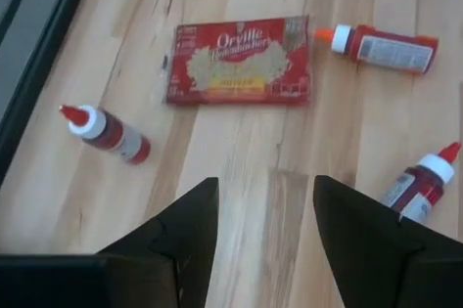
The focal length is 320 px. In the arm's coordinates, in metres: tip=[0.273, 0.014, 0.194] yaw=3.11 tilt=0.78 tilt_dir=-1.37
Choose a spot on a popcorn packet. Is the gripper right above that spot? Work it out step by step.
Popcorn packet: at (239, 61)
Going straight down, the gripper lands at: (302, 239)
Error right in the picture ≈ -0.052 m
Error up in the picture ≈ 0.189 m
Picture right, in the arm's axes = (cos(yaw), sin(yaw)) = (cos(3.11), sin(3.11)) = (-1.000, 0.032)
Picture up, in the arm's axes = (-sin(yaw), cos(yaw)) = (-0.032, -1.000)
Move = error right × picture right + error up × picture up = -0.052 × (-1.000, 0.032) + 0.189 × (-0.032, -1.000) = (0.046, -0.191) m
Goal = tip + move = (0.273, 0.014) + (0.046, -0.191) = (0.319, -0.177) m
Distance to move = √(0.046² + (-0.191)²) = 0.196 m
Lined up (within 0.02 m)? 0.196 ≥ 0.02, so no
